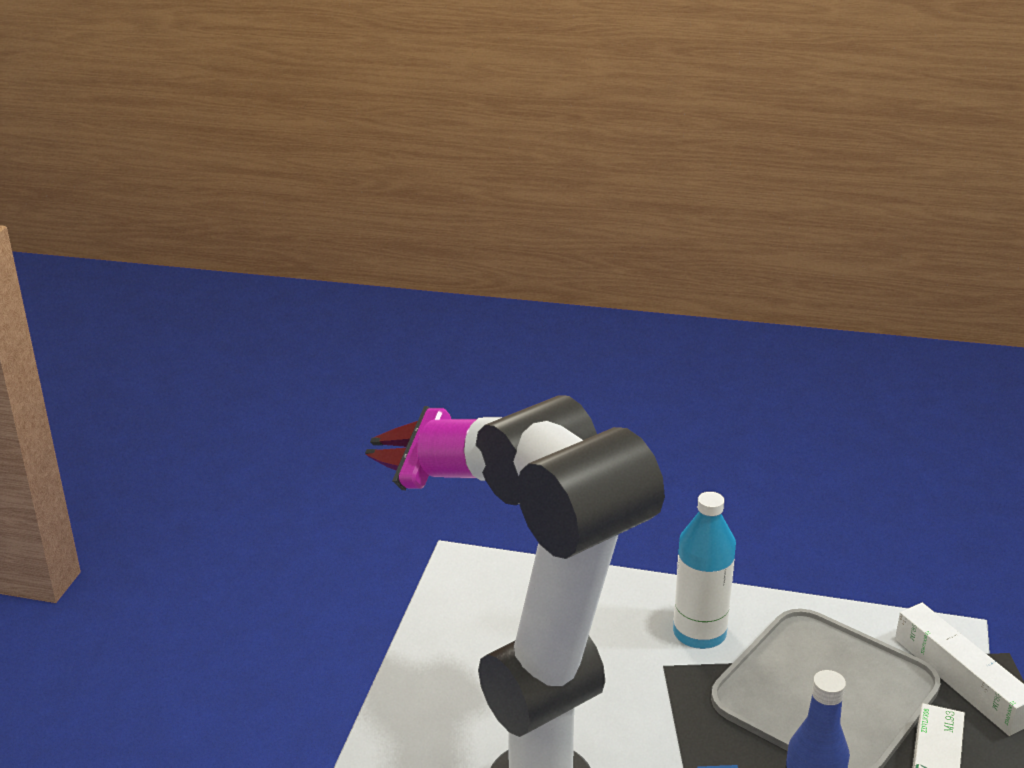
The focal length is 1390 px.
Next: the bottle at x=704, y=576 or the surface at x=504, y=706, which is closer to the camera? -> surface at x=504, y=706
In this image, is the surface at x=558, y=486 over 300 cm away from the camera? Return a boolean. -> false
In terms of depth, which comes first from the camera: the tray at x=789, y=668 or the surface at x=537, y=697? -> surface at x=537, y=697
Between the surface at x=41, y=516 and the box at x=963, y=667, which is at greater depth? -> surface at x=41, y=516
